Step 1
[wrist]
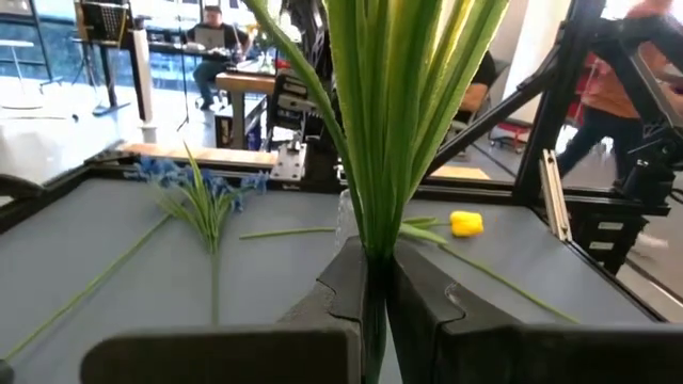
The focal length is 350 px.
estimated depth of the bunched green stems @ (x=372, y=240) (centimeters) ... 10
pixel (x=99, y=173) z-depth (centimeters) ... 54
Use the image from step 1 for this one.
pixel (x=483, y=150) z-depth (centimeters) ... 363
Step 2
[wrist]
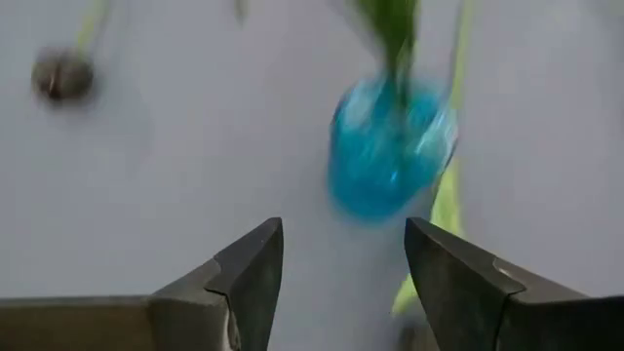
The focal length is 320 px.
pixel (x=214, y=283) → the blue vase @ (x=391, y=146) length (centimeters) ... 11
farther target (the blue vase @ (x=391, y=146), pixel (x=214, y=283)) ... blue vase @ (x=391, y=146)
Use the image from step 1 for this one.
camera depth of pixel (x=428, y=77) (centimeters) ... 9
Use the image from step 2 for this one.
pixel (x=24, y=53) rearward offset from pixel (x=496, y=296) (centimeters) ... 21
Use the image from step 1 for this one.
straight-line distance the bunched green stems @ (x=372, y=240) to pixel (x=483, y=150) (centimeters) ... 385
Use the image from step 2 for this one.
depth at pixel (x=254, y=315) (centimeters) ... 7
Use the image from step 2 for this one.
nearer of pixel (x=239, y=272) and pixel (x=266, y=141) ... pixel (x=239, y=272)
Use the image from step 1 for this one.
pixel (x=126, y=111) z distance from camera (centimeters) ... 358
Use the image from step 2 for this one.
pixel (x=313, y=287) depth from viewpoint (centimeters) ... 21
